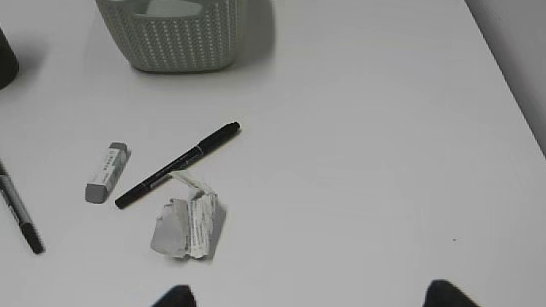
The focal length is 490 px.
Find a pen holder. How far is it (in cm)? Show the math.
Position in the image: (168, 34)
Edge pixels: (111, 34), (243, 34)
Apparent size = 243 − 111 = 132 px
Real size ≈ 13.0 cm
Depth = focal length × real size / apparent size = 490 × 13.0 / 132 = 48.3 cm
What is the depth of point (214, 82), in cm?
52.6
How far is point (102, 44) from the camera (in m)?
0.560
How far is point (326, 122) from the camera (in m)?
0.491
